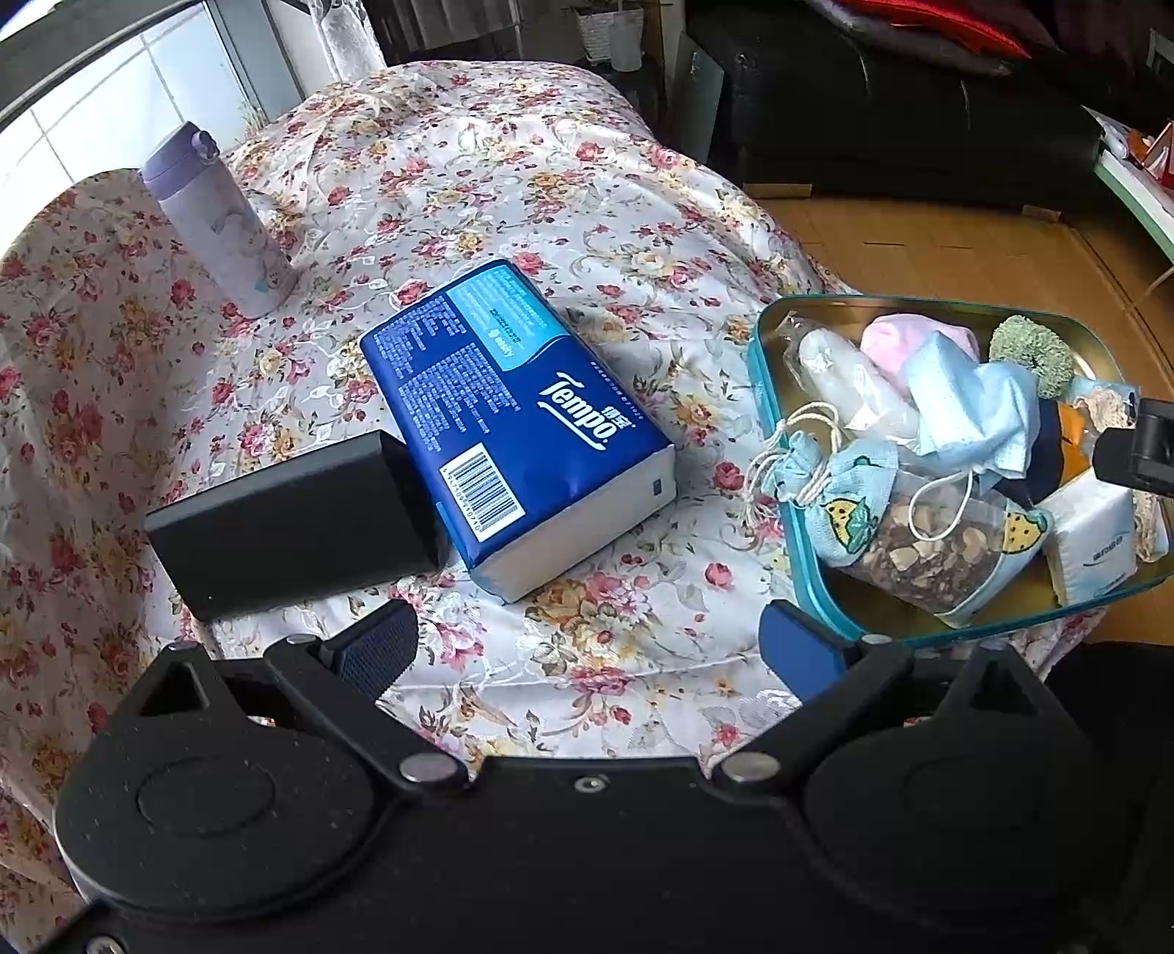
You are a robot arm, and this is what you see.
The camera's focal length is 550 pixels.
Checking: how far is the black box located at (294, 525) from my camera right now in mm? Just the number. 226
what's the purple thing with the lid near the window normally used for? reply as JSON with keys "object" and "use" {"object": "bottle", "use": "carrying and drinking liquids"}
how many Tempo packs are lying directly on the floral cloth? just one
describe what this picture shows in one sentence A black gripper is over a floral cloth holding a Tempo tissue pack, a black box, a purple bottle and a teal-rimmed tray of small pouches and other items, with a dark sofa and wooden floor behind.
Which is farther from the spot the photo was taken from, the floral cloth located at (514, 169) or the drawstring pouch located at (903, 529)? floral cloth
